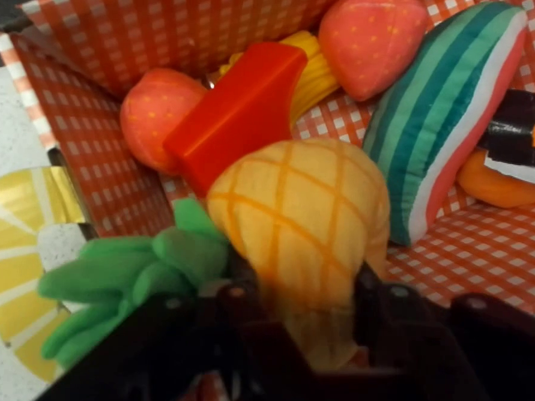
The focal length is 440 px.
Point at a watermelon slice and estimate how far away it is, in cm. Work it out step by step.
Pixel: (439, 120)
Endpoints: (390, 87), (479, 137)
Size in the image = √((479 - 390)² + (137 - 87)²) = 102 px
Real size ≈ 4.9 cm
Depth = focal length · real size / size in the image = 440 · 4.9 / 102 = 21.1 cm
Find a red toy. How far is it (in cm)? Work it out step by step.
Pixel: (238, 110)
Endpoints: (187, 181), (305, 53)
Size in the image = √((305 - 187)² + (181 - 53)²) = 174 px
Real size ≈ 7.4 cm
Depth = focal length · real size / size in the image = 440 · 7.4 / 174 = 18.7 cm
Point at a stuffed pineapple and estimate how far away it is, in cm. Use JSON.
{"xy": [300, 211], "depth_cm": 14.0}
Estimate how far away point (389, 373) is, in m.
0.097
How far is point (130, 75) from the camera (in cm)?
21.6
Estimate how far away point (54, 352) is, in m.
0.134
